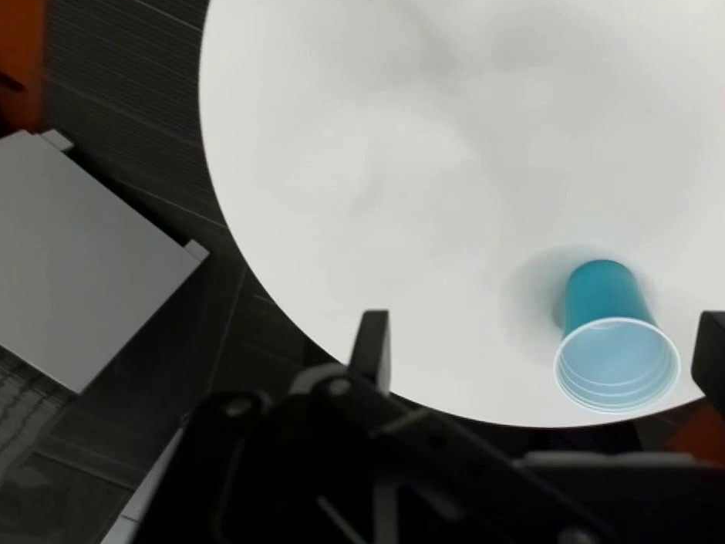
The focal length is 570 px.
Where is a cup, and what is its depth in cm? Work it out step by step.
Location: (616, 353)
Endpoints: (567, 282), (640, 407)
Size in the image = √((640 − 567)² + (407 − 282)²) = 145 px
True size ≈ 12.4 cm
Depth = focal length × true size / size in the image = 570 × 12.4 / 145 = 48.7 cm
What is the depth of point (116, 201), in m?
1.358
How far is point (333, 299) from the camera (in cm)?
58.8
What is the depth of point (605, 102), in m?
0.454
